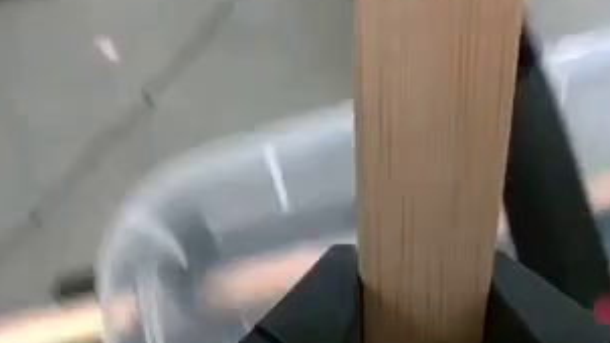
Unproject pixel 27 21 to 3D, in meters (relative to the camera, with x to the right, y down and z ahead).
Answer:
(-0.714, -0.389, 1.750)

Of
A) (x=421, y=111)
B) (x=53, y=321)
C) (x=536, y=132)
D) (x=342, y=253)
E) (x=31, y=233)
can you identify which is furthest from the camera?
(x=31, y=233)

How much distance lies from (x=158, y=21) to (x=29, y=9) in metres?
0.372

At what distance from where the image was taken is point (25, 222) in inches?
55.79

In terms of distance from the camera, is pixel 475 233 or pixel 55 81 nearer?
pixel 475 233

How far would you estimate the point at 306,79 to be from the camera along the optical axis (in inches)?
59.47

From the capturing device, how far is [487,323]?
87 mm

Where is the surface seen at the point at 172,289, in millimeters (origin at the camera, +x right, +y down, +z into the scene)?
(-36, 32, 182)

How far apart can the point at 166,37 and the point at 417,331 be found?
163.7 cm

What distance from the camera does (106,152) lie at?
1.484 meters

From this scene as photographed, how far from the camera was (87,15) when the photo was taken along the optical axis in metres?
1.733

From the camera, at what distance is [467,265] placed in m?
0.083

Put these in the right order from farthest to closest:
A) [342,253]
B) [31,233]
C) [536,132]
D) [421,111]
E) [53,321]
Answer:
[31,233] > [53,321] > [536,132] > [342,253] > [421,111]

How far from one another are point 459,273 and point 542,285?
0.013 metres

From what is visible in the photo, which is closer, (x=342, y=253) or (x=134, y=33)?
(x=342, y=253)

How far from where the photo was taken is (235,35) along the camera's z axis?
1618mm

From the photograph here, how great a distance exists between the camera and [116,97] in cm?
156.4

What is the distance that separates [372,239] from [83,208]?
1.414 meters

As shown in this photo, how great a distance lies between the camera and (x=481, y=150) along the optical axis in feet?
0.252

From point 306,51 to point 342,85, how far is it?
0.143 m

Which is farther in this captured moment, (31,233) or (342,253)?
(31,233)

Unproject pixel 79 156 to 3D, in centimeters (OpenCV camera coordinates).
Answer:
(-49.4, -3.3, 148.9)
